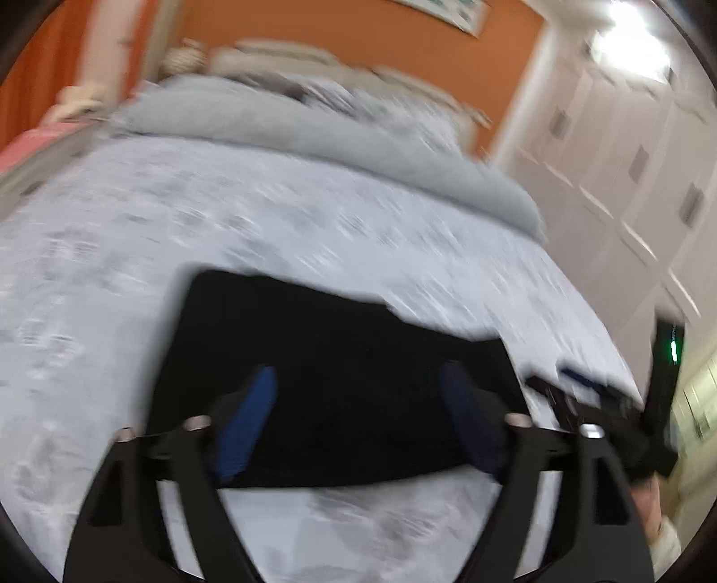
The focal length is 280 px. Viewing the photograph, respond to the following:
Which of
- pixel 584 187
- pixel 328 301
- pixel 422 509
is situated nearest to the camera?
pixel 422 509

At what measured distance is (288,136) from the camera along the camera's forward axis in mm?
750

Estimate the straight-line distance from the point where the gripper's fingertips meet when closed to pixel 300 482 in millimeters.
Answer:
140

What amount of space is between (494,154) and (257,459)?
253.6cm

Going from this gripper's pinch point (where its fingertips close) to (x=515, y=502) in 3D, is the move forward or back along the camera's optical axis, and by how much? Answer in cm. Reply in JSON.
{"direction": "back", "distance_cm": 8.8}

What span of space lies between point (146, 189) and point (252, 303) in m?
0.40

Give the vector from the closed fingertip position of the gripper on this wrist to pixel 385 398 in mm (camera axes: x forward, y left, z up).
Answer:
(135, -29, -73)

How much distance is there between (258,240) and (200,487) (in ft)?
1.30

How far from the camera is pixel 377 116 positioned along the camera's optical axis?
3.588ft

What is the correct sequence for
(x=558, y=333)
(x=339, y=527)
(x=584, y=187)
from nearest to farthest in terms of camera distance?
(x=339, y=527)
(x=558, y=333)
(x=584, y=187)

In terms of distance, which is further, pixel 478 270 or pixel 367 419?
pixel 478 270

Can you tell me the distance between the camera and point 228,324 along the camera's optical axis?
0.865ft

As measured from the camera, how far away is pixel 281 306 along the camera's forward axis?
30.6 centimetres

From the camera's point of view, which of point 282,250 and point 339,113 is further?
point 339,113

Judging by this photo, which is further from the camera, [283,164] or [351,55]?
[351,55]

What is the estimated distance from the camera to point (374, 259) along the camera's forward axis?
1.518 feet

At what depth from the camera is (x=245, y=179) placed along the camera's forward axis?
553 mm

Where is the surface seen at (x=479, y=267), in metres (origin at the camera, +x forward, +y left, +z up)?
(0.583, -0.278, 0.055)

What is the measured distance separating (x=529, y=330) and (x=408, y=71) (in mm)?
1883

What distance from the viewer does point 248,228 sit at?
421 mm

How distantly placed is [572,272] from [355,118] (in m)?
1.51

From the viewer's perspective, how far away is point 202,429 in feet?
0.22

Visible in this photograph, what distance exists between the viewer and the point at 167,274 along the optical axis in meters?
0.30

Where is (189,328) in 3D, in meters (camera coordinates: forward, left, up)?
(0.243, 0.170, -0.038)

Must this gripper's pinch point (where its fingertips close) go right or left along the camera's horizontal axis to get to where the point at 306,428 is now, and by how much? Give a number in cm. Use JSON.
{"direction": "left", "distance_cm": 4.4}

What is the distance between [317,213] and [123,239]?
364mm

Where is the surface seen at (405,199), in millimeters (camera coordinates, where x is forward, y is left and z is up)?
(754, -139, 265)
